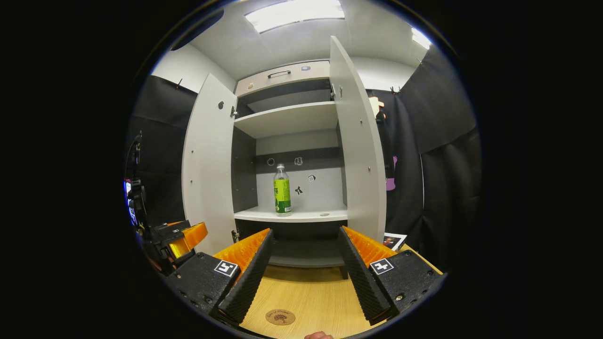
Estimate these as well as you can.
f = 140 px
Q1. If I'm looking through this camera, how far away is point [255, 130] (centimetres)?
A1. 65.5

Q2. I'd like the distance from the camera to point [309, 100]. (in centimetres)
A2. 63.0

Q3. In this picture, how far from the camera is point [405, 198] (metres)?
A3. 0.799

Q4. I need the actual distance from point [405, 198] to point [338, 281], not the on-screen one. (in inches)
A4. 31.1

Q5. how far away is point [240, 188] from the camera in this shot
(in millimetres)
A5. 627

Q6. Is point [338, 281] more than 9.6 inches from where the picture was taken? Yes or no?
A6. yes

